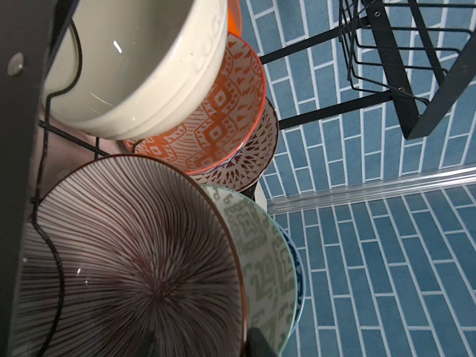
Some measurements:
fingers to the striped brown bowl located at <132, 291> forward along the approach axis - 4.2 cm
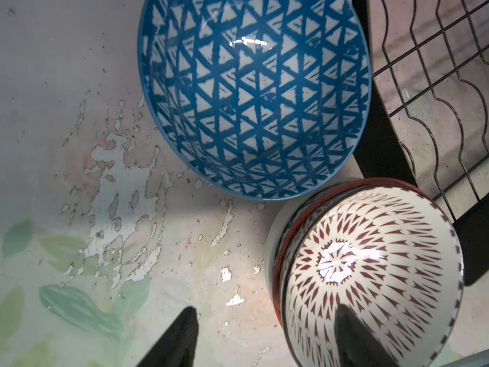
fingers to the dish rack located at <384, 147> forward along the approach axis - 9.1 cm
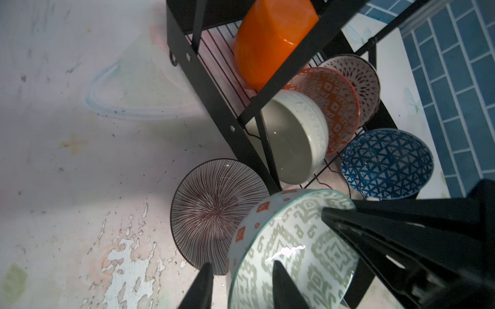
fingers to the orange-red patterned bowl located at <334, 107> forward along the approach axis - 18.2 cm
